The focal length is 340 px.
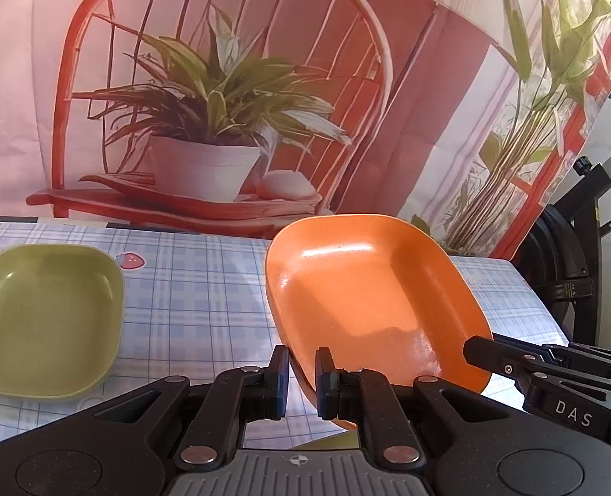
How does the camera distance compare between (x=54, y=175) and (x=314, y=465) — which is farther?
(x=54, y=175)

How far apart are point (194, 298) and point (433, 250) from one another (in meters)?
0.211

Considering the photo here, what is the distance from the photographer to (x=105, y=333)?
0.233 metres

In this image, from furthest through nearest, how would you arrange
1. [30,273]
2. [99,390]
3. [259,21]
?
[259,21] → [30,273] → [99,390]

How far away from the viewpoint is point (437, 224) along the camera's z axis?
0.628 m

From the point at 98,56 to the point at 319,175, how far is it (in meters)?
0.343

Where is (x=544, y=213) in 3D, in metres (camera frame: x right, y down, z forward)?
(0.633, -0.103, 0.749)

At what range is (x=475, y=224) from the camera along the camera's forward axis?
0.645 metres

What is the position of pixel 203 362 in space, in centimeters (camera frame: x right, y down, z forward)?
(-8.2, 9.1, 25.7)

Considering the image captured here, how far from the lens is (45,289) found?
0.240 meters

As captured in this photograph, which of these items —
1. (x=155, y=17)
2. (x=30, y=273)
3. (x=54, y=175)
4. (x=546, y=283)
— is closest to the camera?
(x=30, y=273)

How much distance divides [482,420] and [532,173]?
0.683 metres

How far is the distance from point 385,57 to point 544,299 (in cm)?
71.0

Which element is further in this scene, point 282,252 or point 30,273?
point 30,273

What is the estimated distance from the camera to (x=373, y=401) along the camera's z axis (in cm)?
8.0

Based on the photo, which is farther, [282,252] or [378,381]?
[282,252]

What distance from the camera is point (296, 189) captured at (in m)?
0.501

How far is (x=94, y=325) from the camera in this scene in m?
0.240

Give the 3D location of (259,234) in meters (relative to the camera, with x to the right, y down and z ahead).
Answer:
(-0.070, -0.021, 0.523)

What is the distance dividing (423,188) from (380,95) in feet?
0.659

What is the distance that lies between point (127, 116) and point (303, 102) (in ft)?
0.710

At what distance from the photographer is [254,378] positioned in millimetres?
100

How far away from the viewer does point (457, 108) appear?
455 millimetres
